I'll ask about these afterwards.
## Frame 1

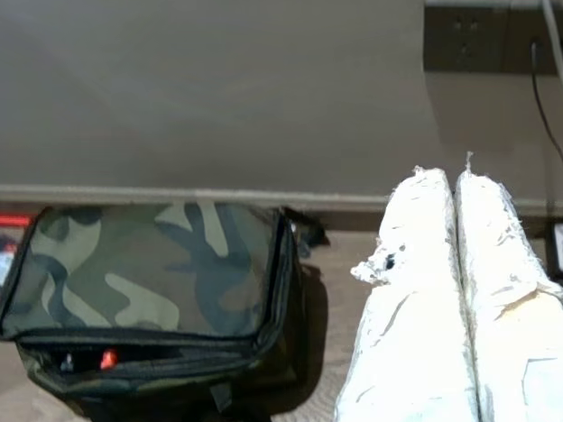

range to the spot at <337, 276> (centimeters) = 88.9
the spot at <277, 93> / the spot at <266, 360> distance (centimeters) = 32.4
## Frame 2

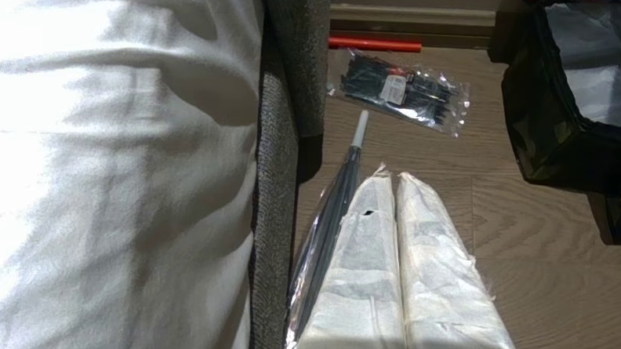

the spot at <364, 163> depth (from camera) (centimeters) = 80.2
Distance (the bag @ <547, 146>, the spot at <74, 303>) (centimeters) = 67.1
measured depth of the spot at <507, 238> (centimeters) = 73.4
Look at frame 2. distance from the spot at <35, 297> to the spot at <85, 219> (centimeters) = 3.5
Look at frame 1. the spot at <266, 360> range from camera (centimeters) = 68.3
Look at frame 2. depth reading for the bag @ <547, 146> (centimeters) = 70.3
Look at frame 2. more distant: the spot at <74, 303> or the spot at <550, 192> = spot at <550, 192>
